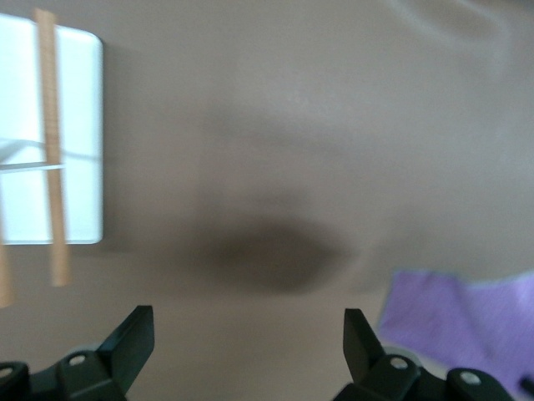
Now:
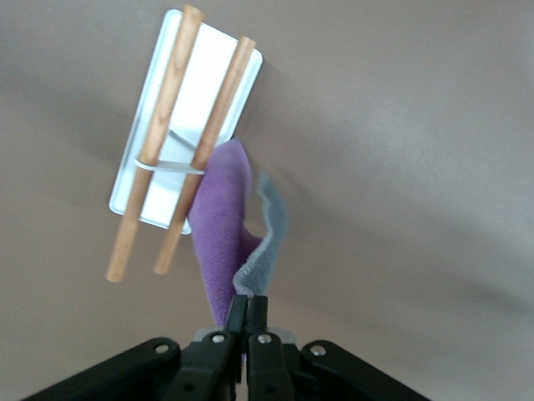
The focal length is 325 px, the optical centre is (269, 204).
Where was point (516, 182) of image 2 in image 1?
[402, 94]
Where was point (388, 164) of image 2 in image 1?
[274, 111]
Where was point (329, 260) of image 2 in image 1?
[255, 224]
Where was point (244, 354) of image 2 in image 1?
on the gripper
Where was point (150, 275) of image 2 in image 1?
[77, 298]
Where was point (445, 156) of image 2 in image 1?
[326, 88]
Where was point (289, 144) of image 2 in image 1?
[166, 121]
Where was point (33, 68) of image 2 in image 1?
out of view
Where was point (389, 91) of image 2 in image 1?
[245, 40]
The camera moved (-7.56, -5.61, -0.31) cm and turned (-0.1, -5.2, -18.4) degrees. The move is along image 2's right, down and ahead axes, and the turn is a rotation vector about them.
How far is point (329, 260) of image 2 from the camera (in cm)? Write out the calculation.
Match in image 1: (255, 224)
Lens distortion: small
Corrected for the turn = (255, 224) rotated by (0.1, 5.2, 18.4) degrees = (279, 223)
Parallax in x = 279 - 329 = -50 px
Pixels from centre = 279 - 269 = 10 px
Depth = (focal length * move right - pixels from centre * move ahead) / parallax = (325 * (-7.56) - 10 * (-0.31)) / (-50) = (-2457 - (-3.1)) / (-50) = -2453.9 / (-50) = 49.1 cm
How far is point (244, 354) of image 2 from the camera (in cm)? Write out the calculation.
Match in image 1: it moves with the camera, so can't triangulate
Depth by eye: about 13.6 cm
